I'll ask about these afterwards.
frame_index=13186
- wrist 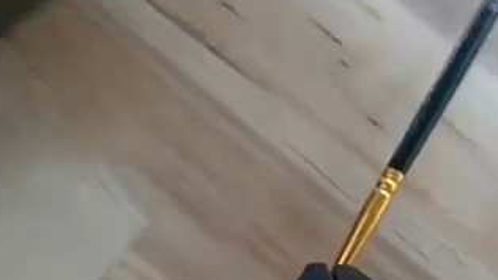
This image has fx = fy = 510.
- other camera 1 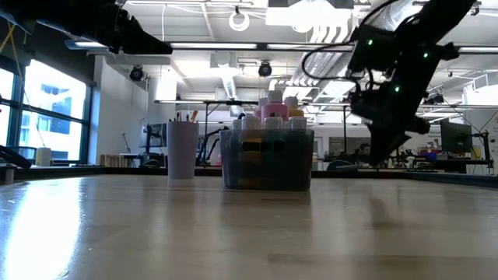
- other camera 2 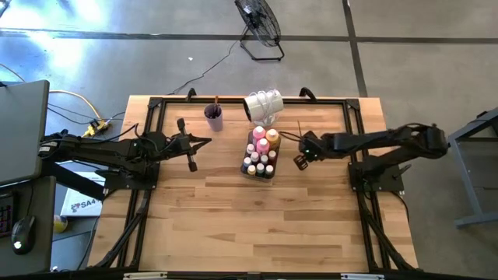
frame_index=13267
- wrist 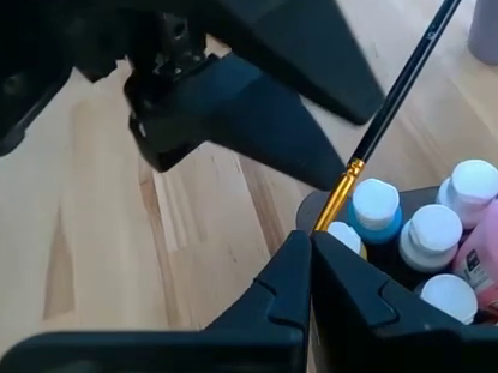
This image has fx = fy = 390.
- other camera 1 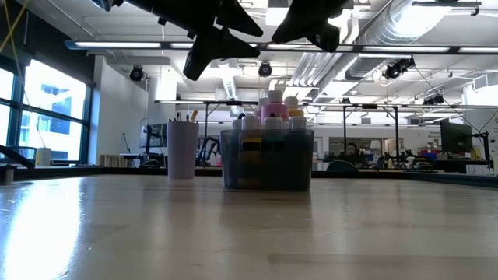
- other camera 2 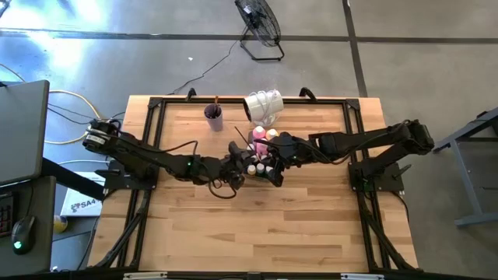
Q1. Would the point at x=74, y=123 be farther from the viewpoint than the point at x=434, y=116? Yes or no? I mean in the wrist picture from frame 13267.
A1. Yes

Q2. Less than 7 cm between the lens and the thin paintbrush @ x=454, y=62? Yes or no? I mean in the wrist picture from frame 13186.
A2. No

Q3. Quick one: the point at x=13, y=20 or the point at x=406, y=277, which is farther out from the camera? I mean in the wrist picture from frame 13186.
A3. point at x=13, y=20

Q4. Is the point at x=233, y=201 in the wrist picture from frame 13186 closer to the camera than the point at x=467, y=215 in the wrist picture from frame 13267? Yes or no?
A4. Yes

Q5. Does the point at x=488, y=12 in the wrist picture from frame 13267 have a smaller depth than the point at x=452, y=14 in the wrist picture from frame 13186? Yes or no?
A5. No

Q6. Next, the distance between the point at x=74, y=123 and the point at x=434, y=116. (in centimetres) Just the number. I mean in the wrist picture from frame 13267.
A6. 39.4

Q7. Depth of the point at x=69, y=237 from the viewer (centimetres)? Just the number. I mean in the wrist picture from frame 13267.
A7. 39.5

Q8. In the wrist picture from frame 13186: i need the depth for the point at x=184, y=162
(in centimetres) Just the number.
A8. 14.6

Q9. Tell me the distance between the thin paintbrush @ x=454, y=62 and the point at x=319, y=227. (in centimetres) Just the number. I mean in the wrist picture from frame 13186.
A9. 6.1

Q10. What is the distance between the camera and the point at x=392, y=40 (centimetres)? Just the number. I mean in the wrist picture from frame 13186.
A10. 14.8

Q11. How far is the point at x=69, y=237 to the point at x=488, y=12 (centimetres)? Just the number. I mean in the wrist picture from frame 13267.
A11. 44.2

